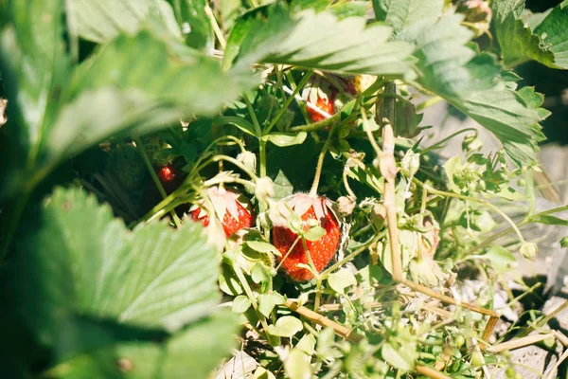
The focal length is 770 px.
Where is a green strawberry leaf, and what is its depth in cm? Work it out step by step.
Position in the image: (111, 269)
Edge pixels: (16, 260), (215, 280)
Span in the image = √((215 - 16)² + (280 - 260)²) = 200 px
Real span ≈ 6.2 cm
Distance = focal length × real span / span in the image = 770 × 6.2 / 200 = 23.9 cm
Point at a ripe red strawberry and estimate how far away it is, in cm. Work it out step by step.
Position in the image: (313, 246)
Edge pixels: (297, 280), (318, 196)
Span in the image = √((318 - 297)² + (280 - 196)²) = 87 px
Real span ≈ 3.7 cm
Distance = focal length × real span / span in the image = 770 × 3.7 / 87 = 32.7 cm
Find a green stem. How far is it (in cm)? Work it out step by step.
Position in the image: (473, 200)
Edge pixels: (414, 178), (523, 238)
Span in the image = √((523 - 414)² + (238 - 178)²) = 124 px
Real span ≈ 5.2 cm
Distance = focal length × real span / span in the image = 770 × 5.2 / 124 = 32.3 cm
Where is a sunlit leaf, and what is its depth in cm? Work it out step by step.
Position in the image: (316, 42)
Edge pixels: (231, 34), (409, 53)
Span in the image = √((409 - 231)² + (53 - 34)²) = 179 px
Real span ≈ 5.9 cm
Distance = focal length × real span / span in the image = 770 × 5.9 / 179 = 25.4 cm
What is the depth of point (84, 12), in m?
0.24
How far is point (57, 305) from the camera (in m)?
0.23
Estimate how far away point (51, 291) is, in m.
0.23
